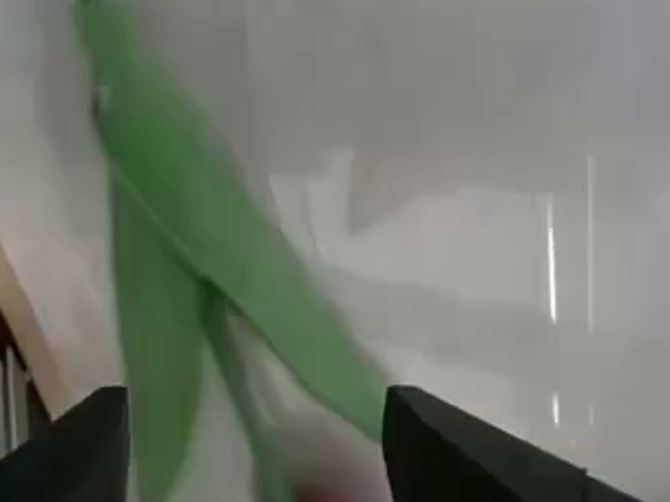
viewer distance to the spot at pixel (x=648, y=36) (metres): 0.153
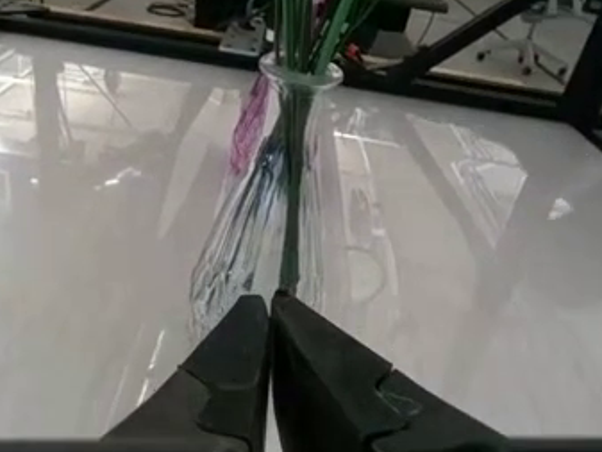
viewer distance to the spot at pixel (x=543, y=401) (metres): 0.341
